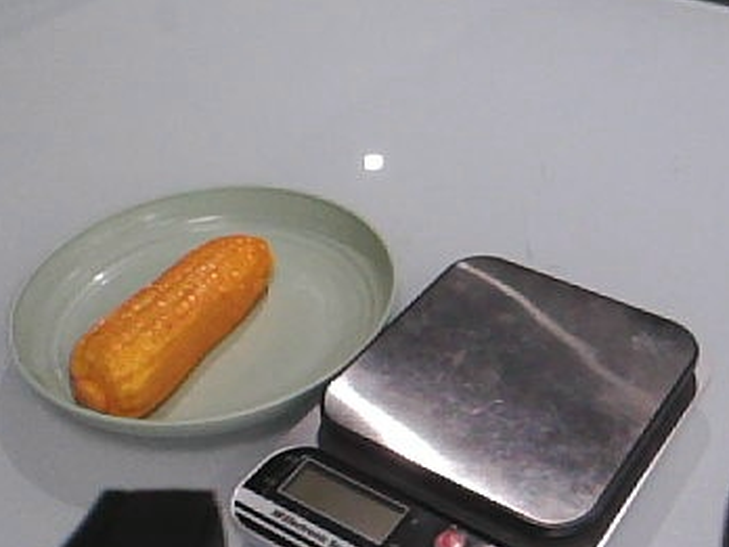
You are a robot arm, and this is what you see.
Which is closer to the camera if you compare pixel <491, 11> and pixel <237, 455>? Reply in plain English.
That would be pixel <237, 455>.
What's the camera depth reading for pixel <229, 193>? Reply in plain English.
Roughly 619 millimetres.
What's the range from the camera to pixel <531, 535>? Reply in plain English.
It's about 401 millimetres away.
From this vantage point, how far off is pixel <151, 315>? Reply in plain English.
I'd say 505 millimetres.
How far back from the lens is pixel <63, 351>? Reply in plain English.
I'd estimate 542 millimetres.
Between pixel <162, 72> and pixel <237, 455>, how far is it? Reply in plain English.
424 millimetres
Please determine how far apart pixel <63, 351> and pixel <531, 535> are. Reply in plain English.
Estimated: 267 millimetres.
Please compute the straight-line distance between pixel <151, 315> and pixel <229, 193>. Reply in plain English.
About 134 millimetres apart.
